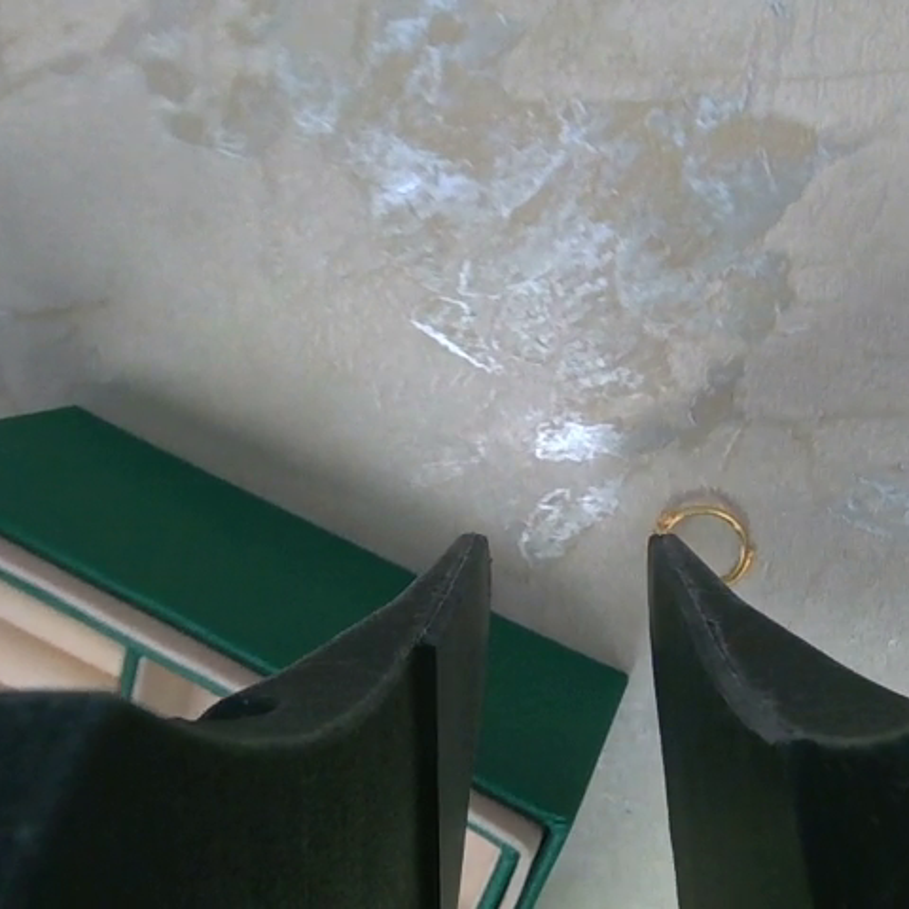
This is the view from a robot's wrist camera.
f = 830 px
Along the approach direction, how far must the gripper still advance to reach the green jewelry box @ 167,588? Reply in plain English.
The gripper's remaining advance to be level with the green jewelry box @ 167,588 is 5 mm.

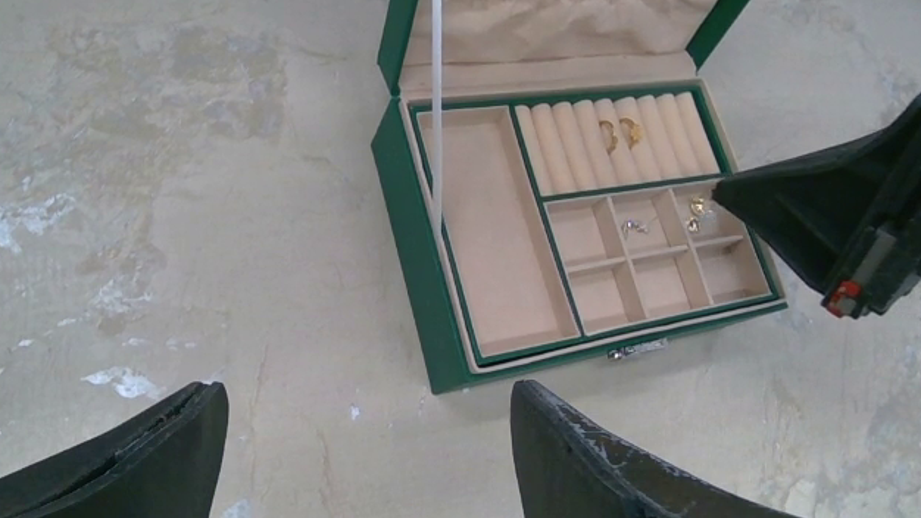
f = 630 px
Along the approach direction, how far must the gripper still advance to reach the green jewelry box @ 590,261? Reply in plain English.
The gripper's remaining advance to be level with the green jewelry box @ 590,261 is 196 mm.

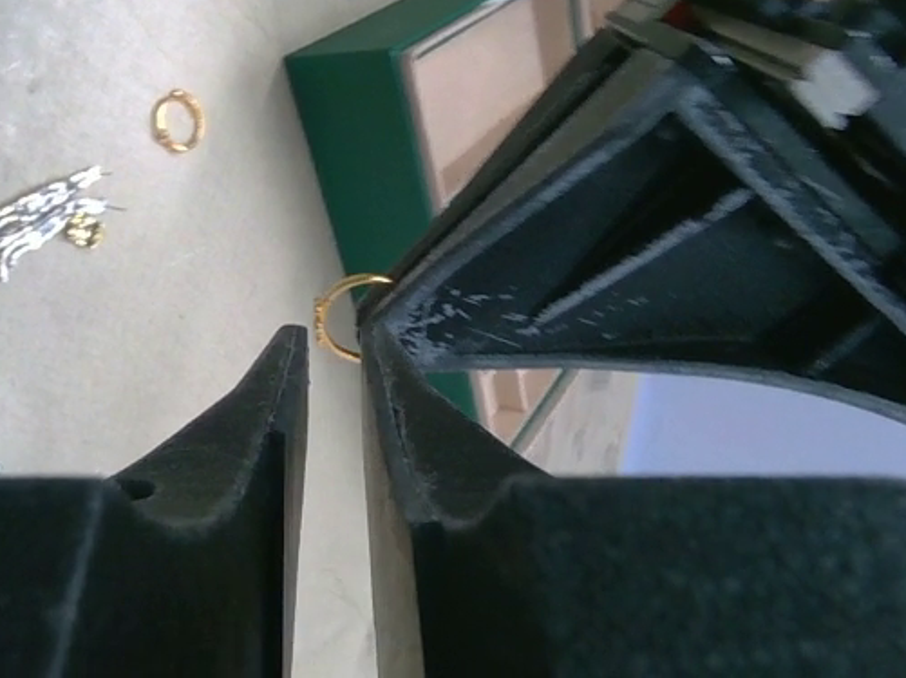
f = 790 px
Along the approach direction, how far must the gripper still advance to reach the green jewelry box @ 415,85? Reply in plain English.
The gripper's remaining advance to be level with the green jewelry box @ 415,85 is 162 mm.

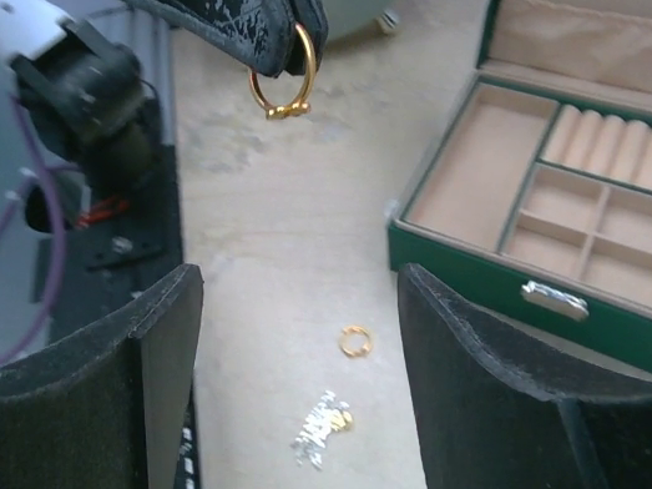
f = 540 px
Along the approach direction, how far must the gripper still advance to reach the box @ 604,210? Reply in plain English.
The gripper's remaining advance to be level with the box @ 604,210 is 144 mm.

